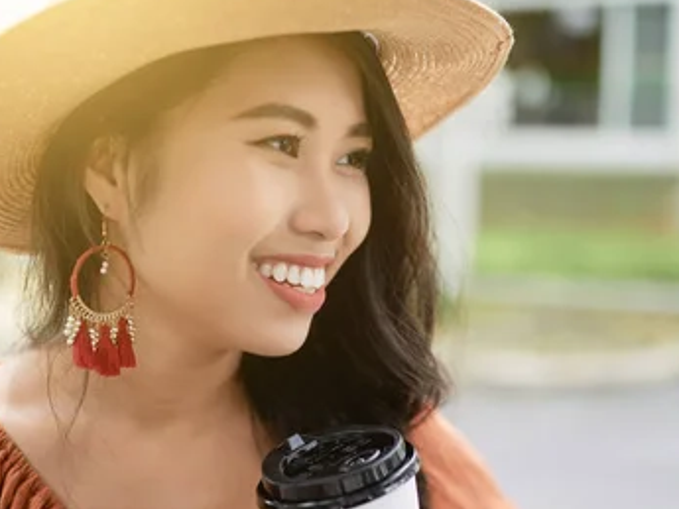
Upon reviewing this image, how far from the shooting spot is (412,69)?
1530mm

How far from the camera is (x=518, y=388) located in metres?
6.94

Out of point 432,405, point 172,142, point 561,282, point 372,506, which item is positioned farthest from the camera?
point 561,282

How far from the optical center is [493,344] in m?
7.81

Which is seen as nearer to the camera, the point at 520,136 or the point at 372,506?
the point at 372,506

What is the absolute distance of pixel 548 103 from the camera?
48.0ft

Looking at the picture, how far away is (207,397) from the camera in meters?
1.50

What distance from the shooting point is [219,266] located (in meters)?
1.25

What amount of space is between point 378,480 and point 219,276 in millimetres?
313

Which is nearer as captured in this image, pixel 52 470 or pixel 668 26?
pixel 52 470

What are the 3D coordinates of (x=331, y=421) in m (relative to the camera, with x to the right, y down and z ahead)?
(-0.01, 0.22, 1.53)

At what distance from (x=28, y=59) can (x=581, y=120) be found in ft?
44.5

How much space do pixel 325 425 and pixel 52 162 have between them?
482 mm

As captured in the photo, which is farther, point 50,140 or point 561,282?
point 561,282

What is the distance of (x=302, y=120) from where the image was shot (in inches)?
49.9

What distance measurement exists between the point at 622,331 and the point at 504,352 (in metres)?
1.17

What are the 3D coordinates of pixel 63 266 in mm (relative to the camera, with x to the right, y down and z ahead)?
(-337, 15, 1439)

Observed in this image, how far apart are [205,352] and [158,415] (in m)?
0.11

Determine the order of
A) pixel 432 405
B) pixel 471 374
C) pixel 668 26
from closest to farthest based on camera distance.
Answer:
pixel 432 405 → pixel 471 374 → pixel 668 26

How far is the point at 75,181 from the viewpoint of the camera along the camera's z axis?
1381 mm

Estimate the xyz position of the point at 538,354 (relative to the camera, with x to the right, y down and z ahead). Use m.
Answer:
(1.29, 0.65, 7.46)

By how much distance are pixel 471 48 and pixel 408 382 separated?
0.43 metres

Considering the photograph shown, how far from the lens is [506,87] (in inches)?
534
